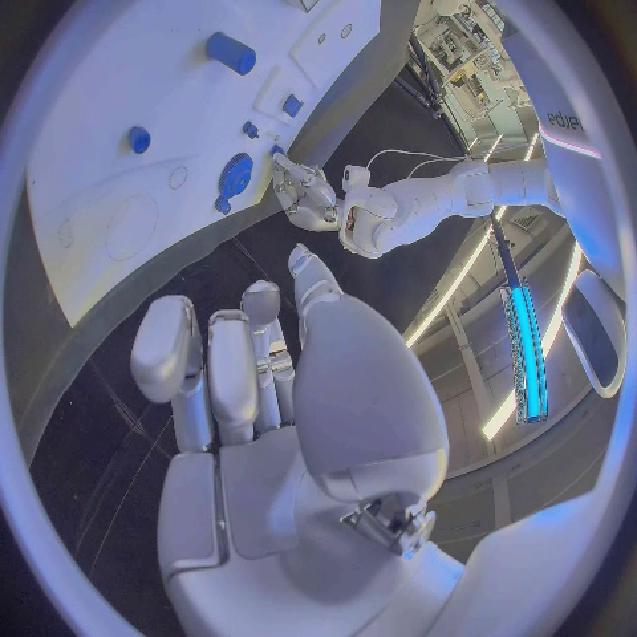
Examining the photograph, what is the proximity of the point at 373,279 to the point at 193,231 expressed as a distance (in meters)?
1.165

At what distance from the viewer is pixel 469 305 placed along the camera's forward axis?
2341 millimetres

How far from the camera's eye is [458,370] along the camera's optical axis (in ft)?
7.366

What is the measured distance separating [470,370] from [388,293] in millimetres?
1770

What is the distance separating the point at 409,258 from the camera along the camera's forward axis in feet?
3.883

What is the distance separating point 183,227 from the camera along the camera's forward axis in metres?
0.198

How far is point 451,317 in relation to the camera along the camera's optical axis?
7.491ft

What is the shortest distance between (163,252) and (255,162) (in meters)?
0.186

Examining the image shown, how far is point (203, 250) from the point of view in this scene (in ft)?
0.997

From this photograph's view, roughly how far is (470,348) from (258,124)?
2.873 metres

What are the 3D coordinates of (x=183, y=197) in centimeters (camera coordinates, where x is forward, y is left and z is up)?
(16.1, 15.2, 11.5)

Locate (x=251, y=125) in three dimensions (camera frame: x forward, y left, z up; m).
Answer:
(0.167, 0.077, 0.194)

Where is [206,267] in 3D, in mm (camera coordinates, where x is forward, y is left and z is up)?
(683, 458, 176)

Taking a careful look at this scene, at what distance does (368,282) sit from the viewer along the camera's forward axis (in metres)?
1.205

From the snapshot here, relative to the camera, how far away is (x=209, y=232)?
0.278m

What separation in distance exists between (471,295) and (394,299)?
90.45 inches

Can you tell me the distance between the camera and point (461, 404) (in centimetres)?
212.9

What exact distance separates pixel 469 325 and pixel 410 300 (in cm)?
205.9

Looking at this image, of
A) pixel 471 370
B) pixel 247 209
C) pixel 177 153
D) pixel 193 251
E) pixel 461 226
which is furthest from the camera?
pixel 471 370

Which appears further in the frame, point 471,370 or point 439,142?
point 471,370

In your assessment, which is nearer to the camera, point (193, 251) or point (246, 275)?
point (193, 251)

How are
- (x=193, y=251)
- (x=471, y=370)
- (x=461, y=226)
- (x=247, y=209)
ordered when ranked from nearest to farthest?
(x=193, y=251) → (x=247, y=209) → (x=461, y=226) → (x=471, y=370)

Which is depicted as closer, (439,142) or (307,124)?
(307,124)
